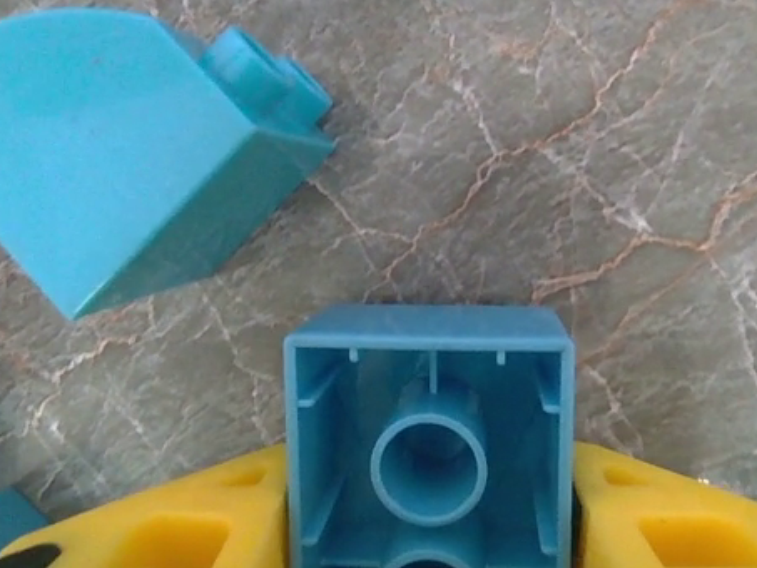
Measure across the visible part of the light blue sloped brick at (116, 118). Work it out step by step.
Physical size ≈ 3.8 cm
Endpoints: (23, 15), (235, 249)
Size in pixels = √((235 − 23)² + (249 − 15)²) = 316 px
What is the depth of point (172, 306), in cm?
10.0
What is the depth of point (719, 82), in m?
0.088
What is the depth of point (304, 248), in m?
0.097
